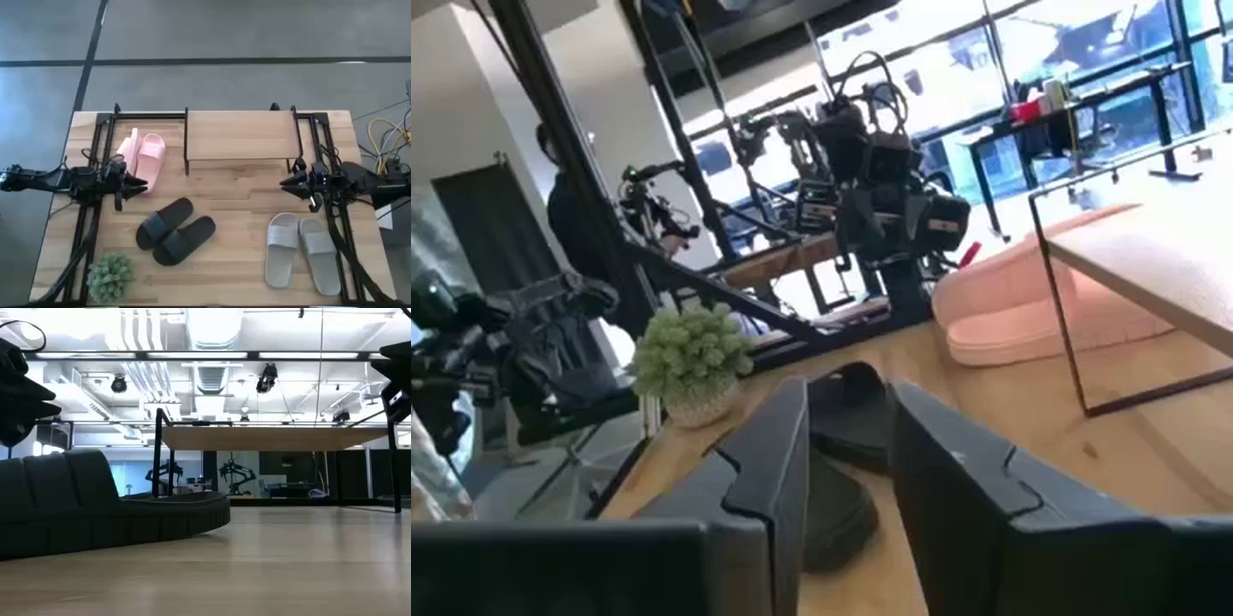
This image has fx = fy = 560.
| the pink slide at (1031, 299) depth from viewpoint (cm) | 61.3 |
| range to pixel (1061, 436) (cm) | 42.1 |
| depth at the black slide at (843, 403) (cm) | 53.8 |
